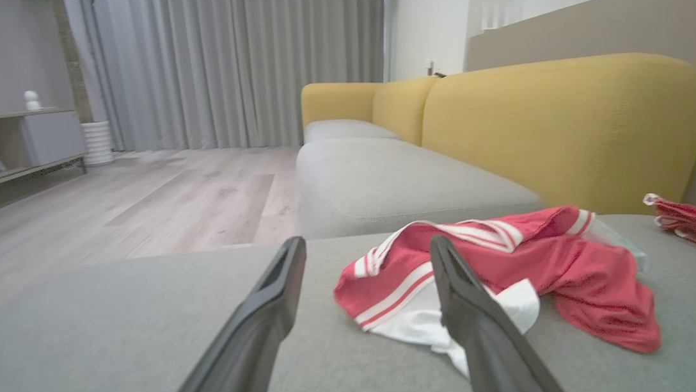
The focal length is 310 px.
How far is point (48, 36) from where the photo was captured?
260.6 cm

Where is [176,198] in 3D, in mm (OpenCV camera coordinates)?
(-998, 15, 1872)

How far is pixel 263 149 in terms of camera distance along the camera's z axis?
11.324ft

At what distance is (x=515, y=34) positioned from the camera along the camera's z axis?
1.377 meters

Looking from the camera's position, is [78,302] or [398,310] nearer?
[398,310]

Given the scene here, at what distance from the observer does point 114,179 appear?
2323 millimetres

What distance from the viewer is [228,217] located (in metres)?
1.562

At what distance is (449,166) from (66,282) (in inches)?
35.42

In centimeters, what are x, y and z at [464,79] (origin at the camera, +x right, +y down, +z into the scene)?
(48.4, -48.2, 130.6)

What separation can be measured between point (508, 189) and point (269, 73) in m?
3.205

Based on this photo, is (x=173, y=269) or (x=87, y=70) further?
(x=87, y=70)

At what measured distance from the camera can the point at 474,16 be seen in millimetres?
1754

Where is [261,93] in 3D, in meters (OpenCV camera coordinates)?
(-0.925, -1.089, 3.487)

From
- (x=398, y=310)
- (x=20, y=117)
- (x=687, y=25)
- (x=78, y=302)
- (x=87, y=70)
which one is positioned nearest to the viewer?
(x=398, y=310)

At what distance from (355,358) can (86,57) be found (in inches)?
159.65

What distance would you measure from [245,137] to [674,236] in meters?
3.613

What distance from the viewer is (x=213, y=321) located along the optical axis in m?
0.277

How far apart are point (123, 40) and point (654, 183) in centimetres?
408.7

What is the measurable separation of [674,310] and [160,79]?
156.07 inches

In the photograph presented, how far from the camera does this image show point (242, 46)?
10.952 ft

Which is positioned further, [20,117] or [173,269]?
[20,117]

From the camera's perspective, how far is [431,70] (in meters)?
2.296

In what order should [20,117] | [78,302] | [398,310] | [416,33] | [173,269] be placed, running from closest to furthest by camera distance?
[398,310]
[78,302]
[173,269]
[20,117]
[416,33]
